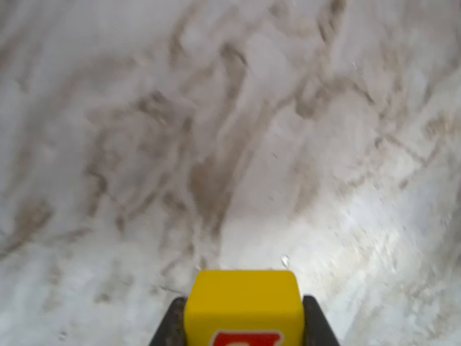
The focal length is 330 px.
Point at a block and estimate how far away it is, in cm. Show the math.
Pixel: (242, 315)
Edges: (186, 339), (302, 339)
Apparent size = 302 - 186 = 116 px
True size: about 2.8 cm
Distance = focal length * true size / apparent size = 330 * 2.8 / 116 = 8.0 cm
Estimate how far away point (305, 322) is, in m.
0.082
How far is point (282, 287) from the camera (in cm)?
9.1
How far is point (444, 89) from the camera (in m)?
0.126
